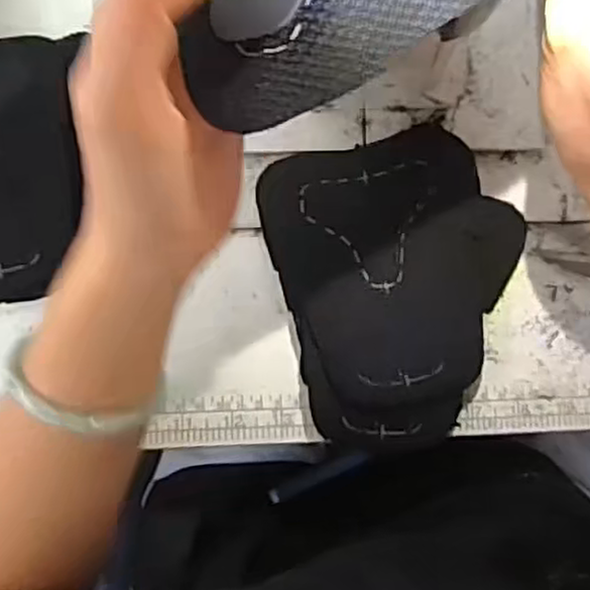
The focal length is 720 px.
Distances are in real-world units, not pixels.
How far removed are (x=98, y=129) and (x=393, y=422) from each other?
21.9 centimetres

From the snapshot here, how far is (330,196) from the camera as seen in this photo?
0.374 m

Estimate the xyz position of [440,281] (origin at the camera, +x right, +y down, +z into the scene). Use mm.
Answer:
(76, -7, 371)

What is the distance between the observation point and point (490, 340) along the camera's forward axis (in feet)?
1.284

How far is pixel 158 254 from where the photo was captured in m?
0.252

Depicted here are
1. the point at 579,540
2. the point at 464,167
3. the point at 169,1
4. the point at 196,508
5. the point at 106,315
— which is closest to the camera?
the point at 169,1

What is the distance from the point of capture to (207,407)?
15.55 inches

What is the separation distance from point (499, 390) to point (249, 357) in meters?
0.138

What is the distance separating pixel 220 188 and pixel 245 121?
0.052 meters

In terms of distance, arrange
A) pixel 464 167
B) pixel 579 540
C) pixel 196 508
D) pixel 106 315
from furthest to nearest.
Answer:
pixel 196 508, pixel 579 540, pixel 464 167, pixel 106 315

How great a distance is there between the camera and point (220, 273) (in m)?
0.402

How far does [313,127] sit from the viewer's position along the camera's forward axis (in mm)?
385

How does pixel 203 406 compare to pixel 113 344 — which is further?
pixel 203 406

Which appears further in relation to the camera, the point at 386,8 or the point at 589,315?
the point at 589,315

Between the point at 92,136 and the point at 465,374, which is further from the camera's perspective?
the point at 465,374

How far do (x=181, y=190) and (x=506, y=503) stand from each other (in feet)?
0.959

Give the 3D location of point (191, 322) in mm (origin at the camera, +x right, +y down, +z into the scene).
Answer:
(-54, 14, 400)

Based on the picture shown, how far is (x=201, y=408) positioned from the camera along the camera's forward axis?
395 mm

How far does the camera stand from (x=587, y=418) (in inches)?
15.18

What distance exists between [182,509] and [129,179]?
15.44 inches

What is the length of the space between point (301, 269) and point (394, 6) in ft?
0.596

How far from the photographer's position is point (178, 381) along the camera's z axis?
0.396 meters

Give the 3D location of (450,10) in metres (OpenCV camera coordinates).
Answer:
(0.048, -0.087, 0.216)
